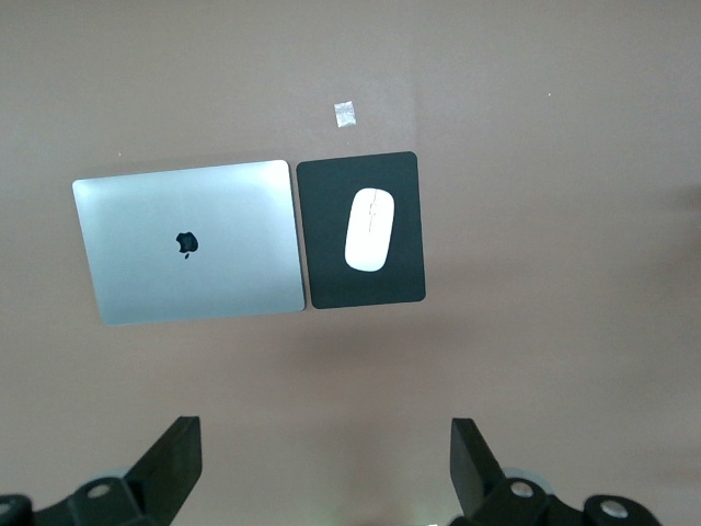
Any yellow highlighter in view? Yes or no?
no

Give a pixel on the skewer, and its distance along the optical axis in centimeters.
skewer not visible

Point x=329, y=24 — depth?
about 53.5 cm

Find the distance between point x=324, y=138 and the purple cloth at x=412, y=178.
can't see any purple cloth

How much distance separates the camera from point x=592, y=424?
about 63.4 cm

